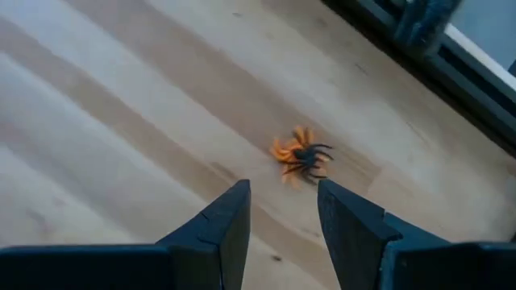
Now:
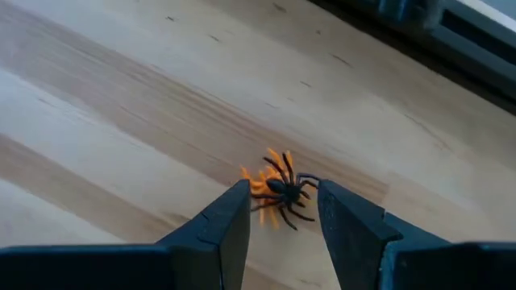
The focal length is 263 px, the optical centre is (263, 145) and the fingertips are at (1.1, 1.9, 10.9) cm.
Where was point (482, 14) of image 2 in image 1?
[471, 54]
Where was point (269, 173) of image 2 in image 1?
[294, 144]
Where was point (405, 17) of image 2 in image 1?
[413, 44]
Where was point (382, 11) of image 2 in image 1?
[397, 37]
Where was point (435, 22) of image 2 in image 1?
[434, 52]
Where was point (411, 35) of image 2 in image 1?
[416, 59]
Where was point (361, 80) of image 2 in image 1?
[373, 87]
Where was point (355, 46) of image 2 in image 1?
[372, 60]
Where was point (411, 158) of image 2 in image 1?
[400, 151]
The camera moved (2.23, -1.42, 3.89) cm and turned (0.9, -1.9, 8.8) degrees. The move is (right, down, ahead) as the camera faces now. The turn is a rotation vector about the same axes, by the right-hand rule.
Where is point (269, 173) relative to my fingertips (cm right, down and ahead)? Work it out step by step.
Same point in image 1: (294, 144)
Lens distortion: small
Without the rotation = (294, 144) rotated by (-0.9, 1.9, -8.8) degrees = (303, 143)
Parallax in x = 303 - 269 = 34 px
Pixels from centre = 303 - 263 = 40 px
Depth = (focal length * move right - pixels from centre * move ahead) / parallax = (263 * 2.23 - 40 * 3.89) / 34 = (586.49 - 155.6) / 34 = 430.89 / 34 = 12.7 cm
Right of the camera = (x - centre x) * depth / focal length = (269 - 263) * 12.7 / 263 = 0.3 cm
Down from the camera = (y - centre y) * depth / focal length = (173 - 145) * 12.7 / 263 = 1.4 cm
From the fingertips = (right, down, depth) - fingertips = (0.3, 1.4, 12.7) - (1.1, 1.9, 10.9) = (-0.8, -0.5, 1.8) cm
Between the fingers? no
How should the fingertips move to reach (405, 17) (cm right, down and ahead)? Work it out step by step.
Same point in image 1: (413, 44)
Lens distortion: small
Without the rotation = (413, 44) rotated by (-0.9, 1.9, -8.8) degrees = (406, 24)
Parallax in y = 24 - 17 = 7 px, too small to triangulate
Depth: about 11.2 cm
Right of the camera: about 6.2 cm
Down from the camera: about -5.5 cm
From the fingertips = (right, down, depth) - fingertips = (6.2, -5.5, 11.2) - (1.1, 1.9, 10.9) = (5.1, -7.4, 0.3) cm
Between the fingers? no
